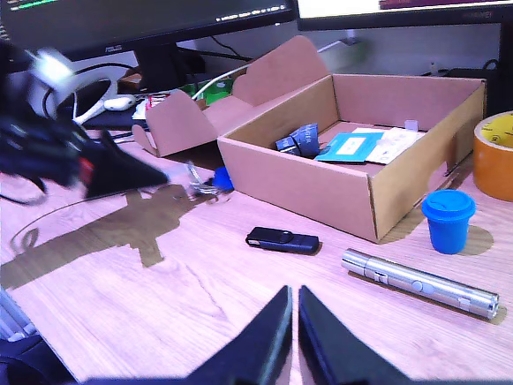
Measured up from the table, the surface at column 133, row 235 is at 0 cm.
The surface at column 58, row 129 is 13 cm above the table.
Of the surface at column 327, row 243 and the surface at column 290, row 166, the surface at column 327, row 243 is lower.
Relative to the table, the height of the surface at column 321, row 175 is 6 cm.
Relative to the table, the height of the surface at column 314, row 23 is 11 cm.
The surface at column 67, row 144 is 12 cm above the table.
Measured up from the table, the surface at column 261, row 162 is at 5 cm.
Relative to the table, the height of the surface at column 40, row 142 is 13 cm.
